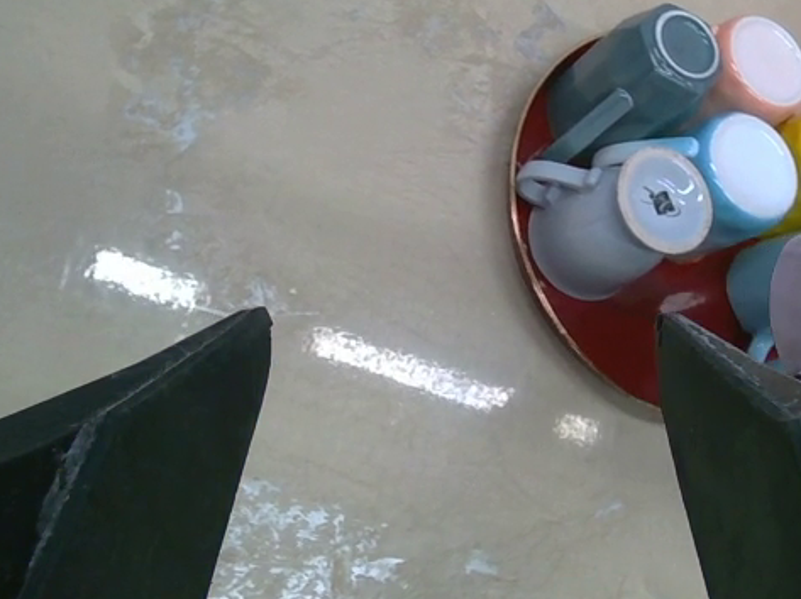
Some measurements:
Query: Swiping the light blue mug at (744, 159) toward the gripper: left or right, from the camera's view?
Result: left
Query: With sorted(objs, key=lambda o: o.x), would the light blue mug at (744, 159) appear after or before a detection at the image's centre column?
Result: after
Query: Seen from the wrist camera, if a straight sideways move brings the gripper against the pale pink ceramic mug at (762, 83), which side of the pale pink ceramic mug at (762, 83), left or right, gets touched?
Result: left
